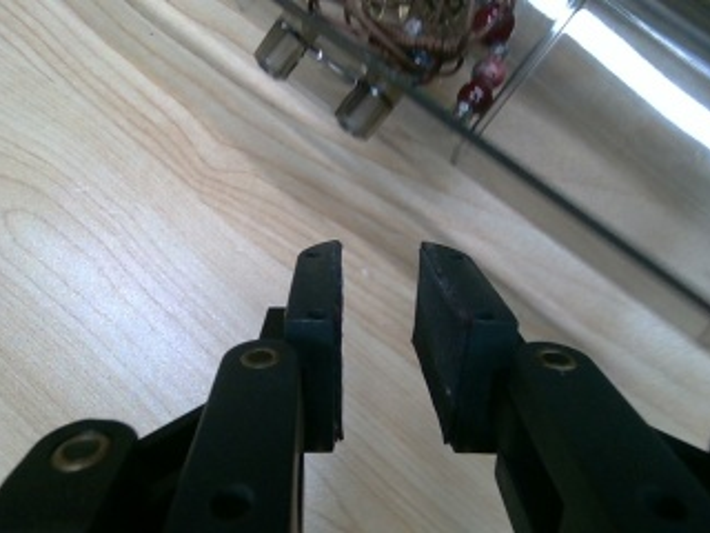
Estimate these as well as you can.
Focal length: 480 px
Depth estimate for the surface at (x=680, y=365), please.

14.3 centimeters.

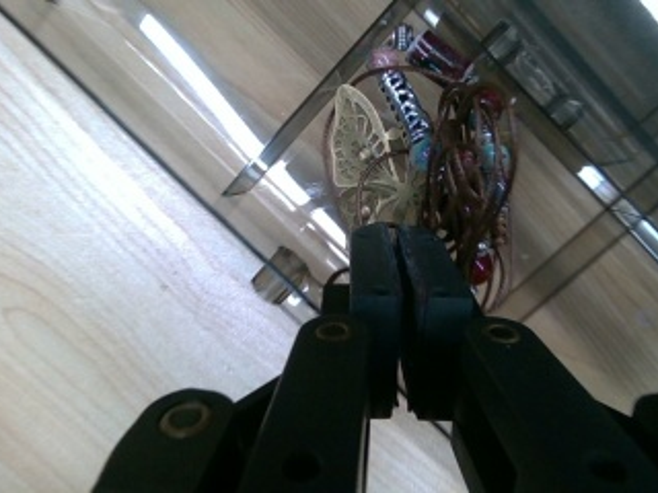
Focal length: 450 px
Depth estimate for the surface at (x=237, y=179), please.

15.2 centimeters.

